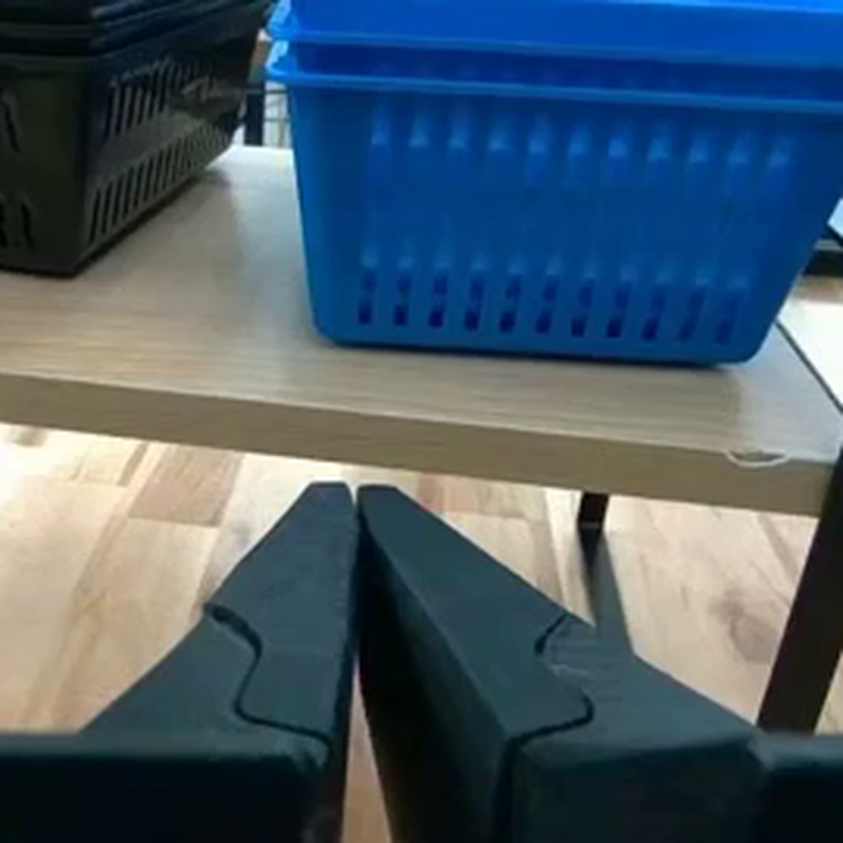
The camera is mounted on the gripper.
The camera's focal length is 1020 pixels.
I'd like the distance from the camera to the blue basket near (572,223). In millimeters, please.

Approximately 195 millimeters.

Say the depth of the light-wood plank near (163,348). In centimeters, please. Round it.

That's 21 centimeters.

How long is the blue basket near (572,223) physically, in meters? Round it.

Roughly 0.10 meters.

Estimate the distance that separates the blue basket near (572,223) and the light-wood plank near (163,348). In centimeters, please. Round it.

It's about 9 centimeters.

